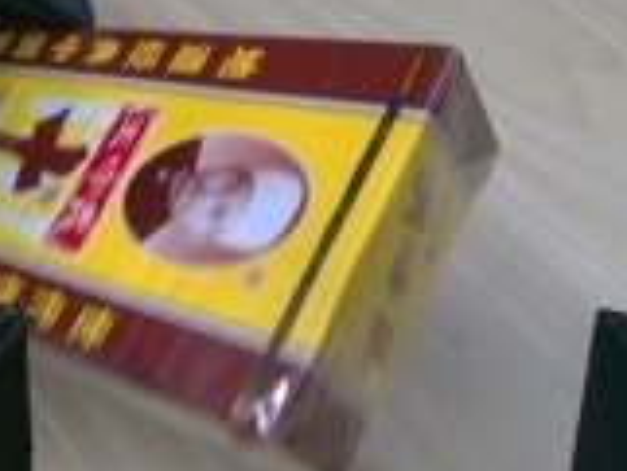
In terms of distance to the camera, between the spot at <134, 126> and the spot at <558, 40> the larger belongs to the spot at <558, 40>.
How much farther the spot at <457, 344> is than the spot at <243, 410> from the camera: 96 mm.
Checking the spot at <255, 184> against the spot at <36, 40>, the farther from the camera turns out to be the spot at <36, 40>.
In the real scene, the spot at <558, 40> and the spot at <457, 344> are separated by 100 mm, point to point.
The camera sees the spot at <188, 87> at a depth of 136 mm.
